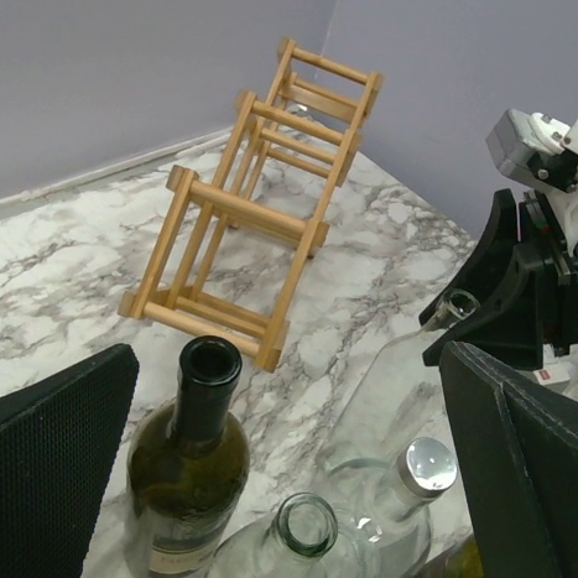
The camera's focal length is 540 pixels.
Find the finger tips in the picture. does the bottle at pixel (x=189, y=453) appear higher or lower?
The bottle at pixel (x=189, y=453) is lower in the picture.
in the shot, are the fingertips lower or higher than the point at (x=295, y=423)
The fingertips are higher in the shot.
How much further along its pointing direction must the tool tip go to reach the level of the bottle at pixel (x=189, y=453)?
0.038 m.
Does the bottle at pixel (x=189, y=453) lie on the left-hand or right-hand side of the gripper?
Easy: left.
